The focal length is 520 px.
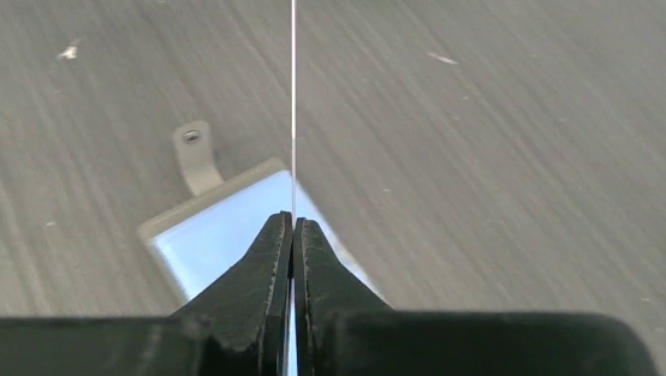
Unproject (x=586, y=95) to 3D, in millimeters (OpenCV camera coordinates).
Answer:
(223, -82, 470)

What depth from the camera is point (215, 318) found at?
77 mm

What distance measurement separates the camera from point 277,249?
0.374ft

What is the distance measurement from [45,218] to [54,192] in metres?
0.017

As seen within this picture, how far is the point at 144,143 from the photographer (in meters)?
0.331

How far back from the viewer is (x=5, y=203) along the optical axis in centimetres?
29.0

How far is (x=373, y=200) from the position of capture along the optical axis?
359 millimetres

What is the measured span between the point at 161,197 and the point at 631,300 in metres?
0.330

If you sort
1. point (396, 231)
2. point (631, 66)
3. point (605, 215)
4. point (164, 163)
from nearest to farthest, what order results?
point (164, 163)
point (396, 231)
point (605, 215)
point (631, 66)

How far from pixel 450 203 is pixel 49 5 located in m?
0.323

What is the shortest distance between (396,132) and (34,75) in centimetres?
25.6

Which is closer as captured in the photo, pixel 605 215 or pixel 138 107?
pixel 138 107

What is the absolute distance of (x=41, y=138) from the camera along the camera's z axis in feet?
1.029

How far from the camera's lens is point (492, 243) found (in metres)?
0.369

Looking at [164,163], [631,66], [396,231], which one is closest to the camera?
[164,163]

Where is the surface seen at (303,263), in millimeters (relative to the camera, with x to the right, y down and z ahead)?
(-6, 15, 105)

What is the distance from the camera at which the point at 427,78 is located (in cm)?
42.7

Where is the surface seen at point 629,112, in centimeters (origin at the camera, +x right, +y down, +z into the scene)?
(26.3, -6.8, 47.5)

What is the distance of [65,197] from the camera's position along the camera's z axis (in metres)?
0.301

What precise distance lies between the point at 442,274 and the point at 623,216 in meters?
0.170

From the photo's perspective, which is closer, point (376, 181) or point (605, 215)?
point (376, 181)

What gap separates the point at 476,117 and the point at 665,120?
196 millimetres
